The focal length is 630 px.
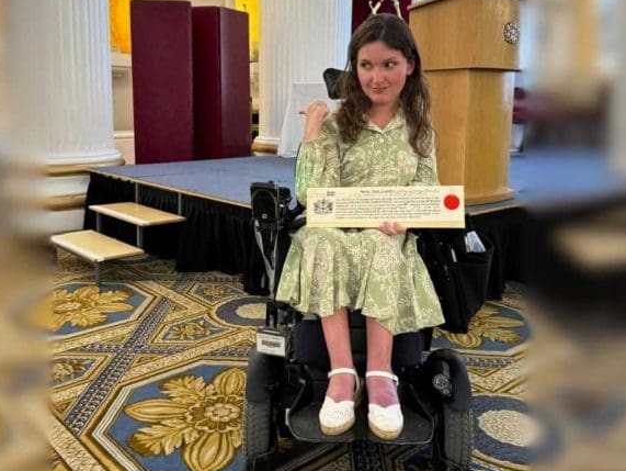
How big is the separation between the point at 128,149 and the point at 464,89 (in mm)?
5366

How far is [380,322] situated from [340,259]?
0.19m

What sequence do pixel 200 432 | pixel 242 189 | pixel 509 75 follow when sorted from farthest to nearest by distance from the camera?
pixel 242 189 > pixel 509 75 > pixel 200 432

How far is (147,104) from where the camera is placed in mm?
5374

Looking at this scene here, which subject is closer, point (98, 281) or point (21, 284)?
point (21, 284)

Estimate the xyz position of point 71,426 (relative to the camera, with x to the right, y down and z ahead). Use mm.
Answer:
(-766, 605, 1992)

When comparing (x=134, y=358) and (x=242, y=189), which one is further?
(x=242, y=189)

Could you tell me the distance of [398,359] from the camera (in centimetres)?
172

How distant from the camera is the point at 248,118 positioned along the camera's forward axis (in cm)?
609

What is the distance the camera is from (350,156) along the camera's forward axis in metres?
1.82

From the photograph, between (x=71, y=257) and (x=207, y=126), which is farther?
(x=207, y=126)

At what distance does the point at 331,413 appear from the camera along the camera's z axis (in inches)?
59.7

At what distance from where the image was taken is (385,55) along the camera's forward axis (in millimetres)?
1652

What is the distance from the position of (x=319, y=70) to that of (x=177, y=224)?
2677 millimetres

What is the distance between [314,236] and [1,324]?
1309mm

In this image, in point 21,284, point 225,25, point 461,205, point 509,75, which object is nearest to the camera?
point 21,284

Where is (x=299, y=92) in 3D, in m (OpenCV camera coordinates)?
(-0.12, -1.31, 5.74)

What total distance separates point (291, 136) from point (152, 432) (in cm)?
417

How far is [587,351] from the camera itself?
38 centimetres

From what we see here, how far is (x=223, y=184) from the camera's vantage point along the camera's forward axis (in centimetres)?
416

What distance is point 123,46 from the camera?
7347 millimetres

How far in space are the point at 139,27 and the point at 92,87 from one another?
34.0 inches

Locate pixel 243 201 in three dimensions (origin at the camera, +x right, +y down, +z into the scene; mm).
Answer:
(-397, -195, 3593)
